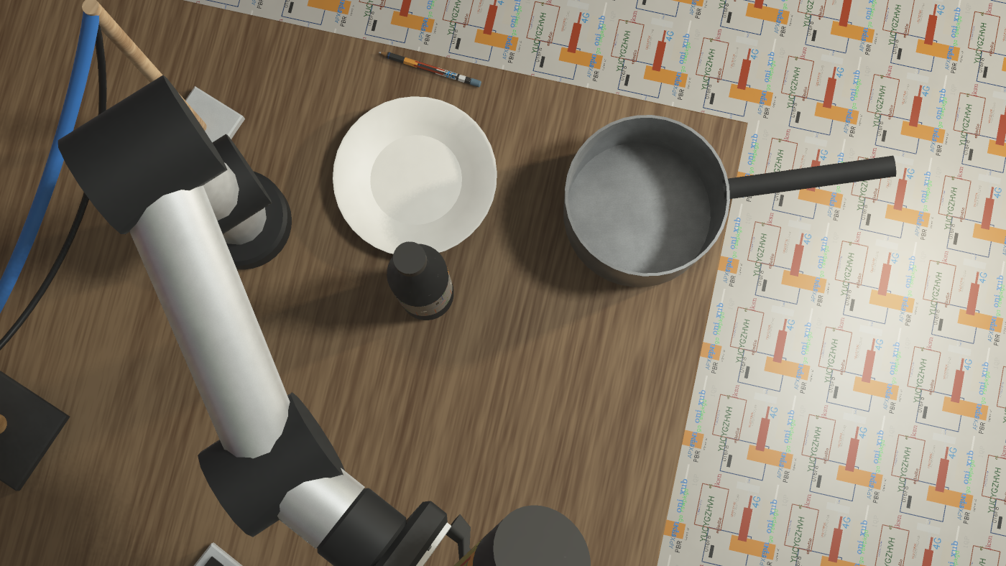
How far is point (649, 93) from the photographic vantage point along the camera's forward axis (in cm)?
231.1

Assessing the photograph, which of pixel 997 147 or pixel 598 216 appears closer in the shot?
pixel 598 216

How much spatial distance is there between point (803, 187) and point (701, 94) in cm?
107.3

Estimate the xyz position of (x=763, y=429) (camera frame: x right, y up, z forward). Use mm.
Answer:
(466, -262, 2217)

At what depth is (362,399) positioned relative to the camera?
4.403 feet

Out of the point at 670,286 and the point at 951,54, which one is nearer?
the point at 670,286

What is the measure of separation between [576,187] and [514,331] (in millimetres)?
174

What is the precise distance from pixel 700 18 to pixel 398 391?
49.70 inches

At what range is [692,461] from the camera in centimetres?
221.0

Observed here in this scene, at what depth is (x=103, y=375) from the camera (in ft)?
4.42

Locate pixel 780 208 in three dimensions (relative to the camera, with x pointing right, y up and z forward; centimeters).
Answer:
(51.0, 13.7, 227.7)

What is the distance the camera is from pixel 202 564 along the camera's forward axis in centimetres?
130.3

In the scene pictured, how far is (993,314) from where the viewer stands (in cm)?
224.5

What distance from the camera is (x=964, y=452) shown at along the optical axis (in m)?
2.21

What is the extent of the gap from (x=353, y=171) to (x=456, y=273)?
160mm

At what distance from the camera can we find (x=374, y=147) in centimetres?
137.6

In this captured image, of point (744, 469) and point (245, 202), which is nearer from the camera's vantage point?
point (245, 202)
